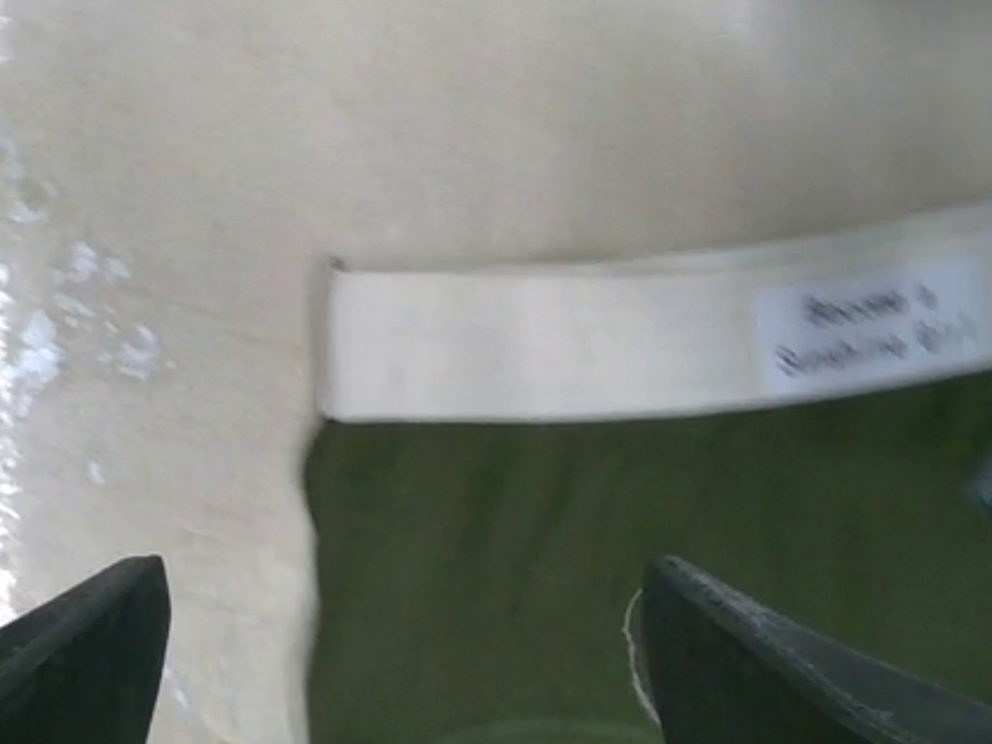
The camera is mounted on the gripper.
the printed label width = 3.0 cm
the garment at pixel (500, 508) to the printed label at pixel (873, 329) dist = 11.0 cm
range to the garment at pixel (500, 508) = 26.0 cm
